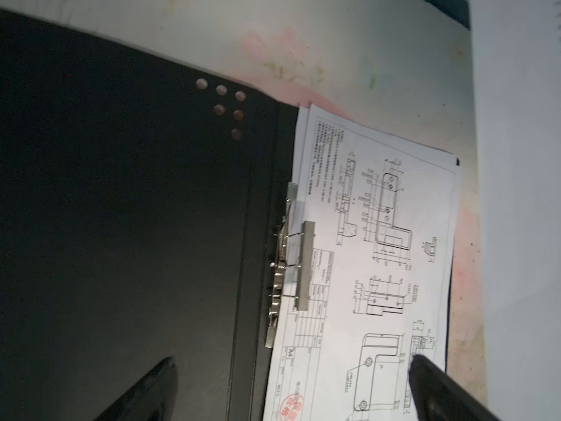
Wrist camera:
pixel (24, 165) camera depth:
161 mm.
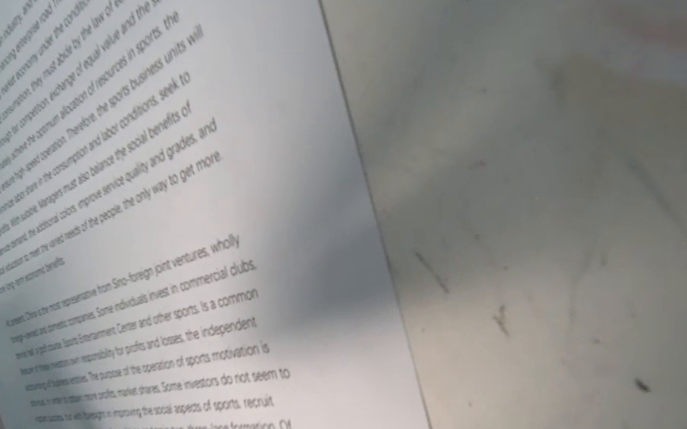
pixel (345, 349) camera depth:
109 mm.
